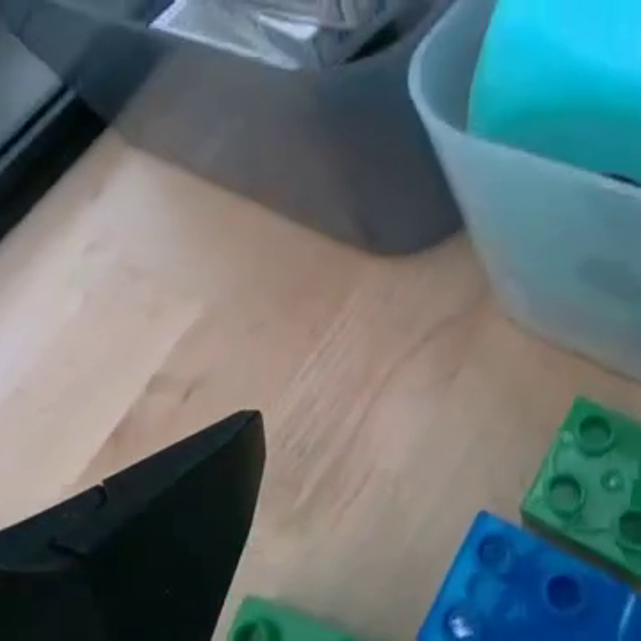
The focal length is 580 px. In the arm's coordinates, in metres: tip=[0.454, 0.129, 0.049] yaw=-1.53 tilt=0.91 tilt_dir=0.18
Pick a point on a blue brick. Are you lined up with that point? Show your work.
Blue brick: at (547, 586)
Going straight down, the gripper lands at: (479, 499)
Offset right in the image ≈ 0.014 m
Offset up in the image ≈ -0.024 m
Image right, in the arm's axes = (cos(yaw), sin(yaw)) = (cos(-1.53), sin(-1.53)) = (0.041, -0.999)
Image up, in the arm's axes = (-sin(yaw), cos(yaw)) = (0.999, 0.041)
Move = offset right × image right + offset up × image up = 0.014 × (0.041, -0.999) + (-0.024) × (0.999, 0.041) = (-0.023, -0.015) m
New position = tip + move = (0.454, 0.129) + (-0.023, -0.015) = (0.431, 0.114) m
Length of the move = √((-0.023)² + (-0.015)²) = 0.027 m
Lined up (within 0.02 m)? 0.027 ≥ 0.02, so no
